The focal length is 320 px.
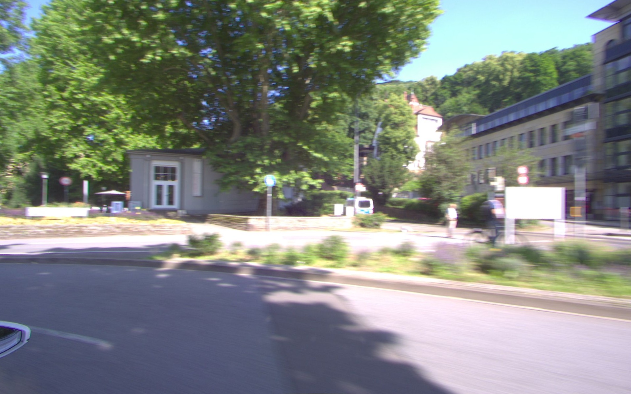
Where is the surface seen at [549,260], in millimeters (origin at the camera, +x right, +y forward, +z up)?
(5483, 7591, -1300)

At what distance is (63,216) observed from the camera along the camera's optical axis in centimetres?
1664

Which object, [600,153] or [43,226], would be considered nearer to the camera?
[43,226]

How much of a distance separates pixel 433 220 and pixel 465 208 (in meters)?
4.33

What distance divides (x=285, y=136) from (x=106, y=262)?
15.0 metres

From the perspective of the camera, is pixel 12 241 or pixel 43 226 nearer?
pixel 12 241

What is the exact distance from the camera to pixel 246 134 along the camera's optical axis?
24.9 metres

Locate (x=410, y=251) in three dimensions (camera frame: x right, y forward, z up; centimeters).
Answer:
(253, 863, -126)

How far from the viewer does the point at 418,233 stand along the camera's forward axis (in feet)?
62.9

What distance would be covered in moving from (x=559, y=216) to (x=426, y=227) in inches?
655

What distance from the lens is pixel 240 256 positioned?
833 cm

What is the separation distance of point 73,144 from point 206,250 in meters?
49.6

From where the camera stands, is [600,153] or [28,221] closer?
[28,221]

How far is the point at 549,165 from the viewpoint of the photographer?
33772 millimetres

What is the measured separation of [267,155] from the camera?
2247 centimetres

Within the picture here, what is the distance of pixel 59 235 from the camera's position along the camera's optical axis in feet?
47.1

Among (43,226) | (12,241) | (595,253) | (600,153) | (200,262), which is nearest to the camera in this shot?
(200,262)

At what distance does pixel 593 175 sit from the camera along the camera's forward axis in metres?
29.4

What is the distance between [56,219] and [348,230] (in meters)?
14.6

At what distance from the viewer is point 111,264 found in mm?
8089

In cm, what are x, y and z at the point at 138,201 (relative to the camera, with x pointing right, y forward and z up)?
(-1391, 2535, 16)

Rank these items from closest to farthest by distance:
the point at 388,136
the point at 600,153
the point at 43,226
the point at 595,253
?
the point at 595,253 → the point at 43,226 → the point at 600,153 → the point at 388,136

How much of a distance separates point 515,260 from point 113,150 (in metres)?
47.8
